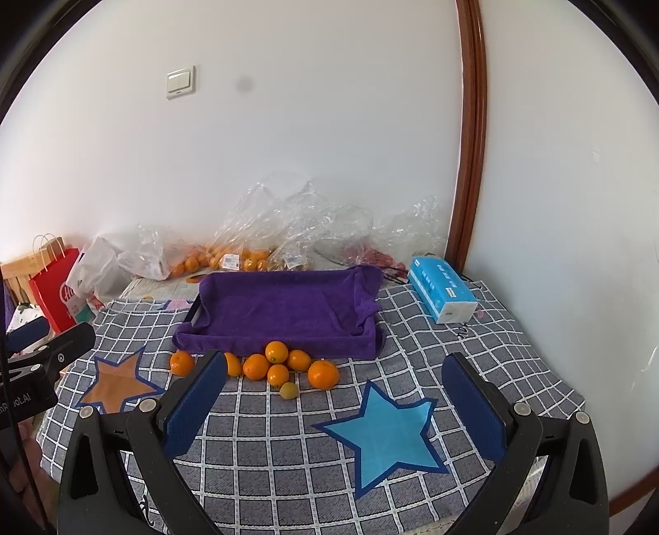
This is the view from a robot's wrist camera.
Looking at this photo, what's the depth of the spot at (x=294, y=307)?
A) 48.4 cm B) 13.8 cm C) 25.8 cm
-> A)
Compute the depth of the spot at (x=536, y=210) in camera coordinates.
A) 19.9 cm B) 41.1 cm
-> B)
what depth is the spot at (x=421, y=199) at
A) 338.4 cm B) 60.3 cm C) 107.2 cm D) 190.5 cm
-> B)
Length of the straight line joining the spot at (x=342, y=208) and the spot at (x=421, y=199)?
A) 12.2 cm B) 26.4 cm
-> B)
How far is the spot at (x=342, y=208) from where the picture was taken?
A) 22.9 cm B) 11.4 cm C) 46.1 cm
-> C)
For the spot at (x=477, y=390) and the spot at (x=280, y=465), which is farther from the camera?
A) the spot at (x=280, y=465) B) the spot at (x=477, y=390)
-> A)
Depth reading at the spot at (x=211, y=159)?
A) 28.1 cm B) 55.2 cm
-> B)
